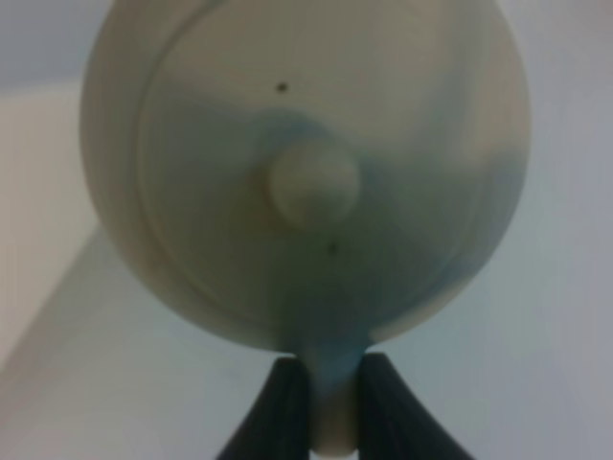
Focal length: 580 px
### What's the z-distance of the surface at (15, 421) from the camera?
Roughly 37.2 centimeters.

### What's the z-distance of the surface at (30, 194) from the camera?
Roughly 26.7 centimeters.

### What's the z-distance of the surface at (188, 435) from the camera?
Roughly 37.0 centimeters.

